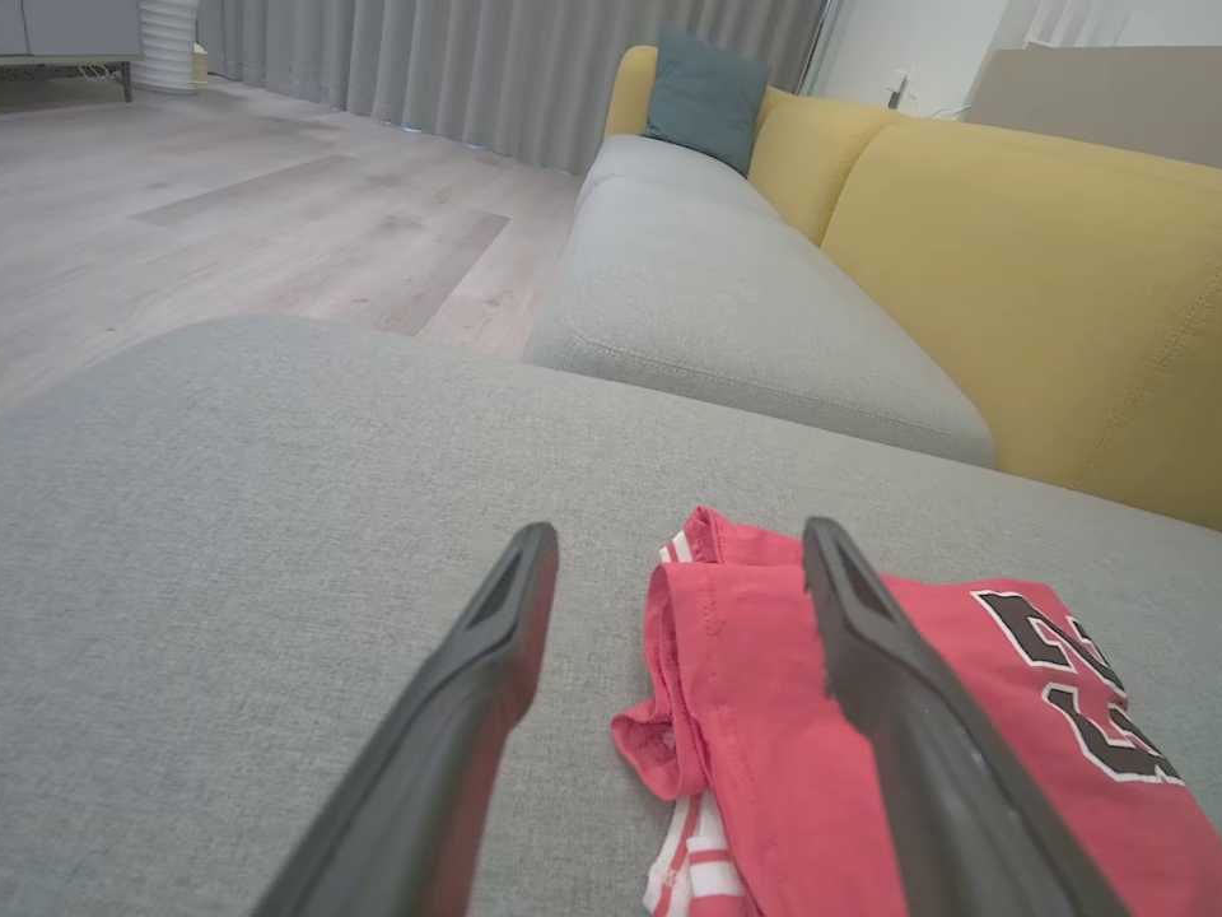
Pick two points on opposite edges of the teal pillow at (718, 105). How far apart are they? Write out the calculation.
Physical span ≈ 42.2 cm
Endpoints: (654, 82), (755, 119)
Span in the image = √((755 − 654)² + (119 − 82)²) = 108 px
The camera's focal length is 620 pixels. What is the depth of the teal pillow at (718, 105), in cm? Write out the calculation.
Distance = focal length × physical span / span in the image = 620 × 42.2 / 108 = 242.3 cm
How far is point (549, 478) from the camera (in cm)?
32.6
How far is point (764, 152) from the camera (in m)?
2.374
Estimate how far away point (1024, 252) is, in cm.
82.7
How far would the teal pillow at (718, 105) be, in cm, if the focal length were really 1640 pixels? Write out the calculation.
Distance = focal length × physical span / span in the image = 1640 × 42.2 / 108 = 640.8 cm
